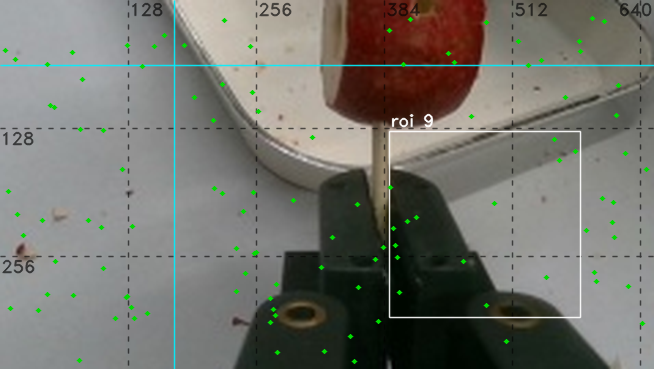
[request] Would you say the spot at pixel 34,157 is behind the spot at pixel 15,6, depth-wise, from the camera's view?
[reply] nope
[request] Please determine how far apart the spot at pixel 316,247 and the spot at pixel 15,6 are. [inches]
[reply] 4.3
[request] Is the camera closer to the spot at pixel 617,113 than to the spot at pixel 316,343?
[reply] nope
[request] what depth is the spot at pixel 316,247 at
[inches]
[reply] 5.5
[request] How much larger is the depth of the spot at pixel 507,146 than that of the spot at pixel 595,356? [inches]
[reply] 4.6
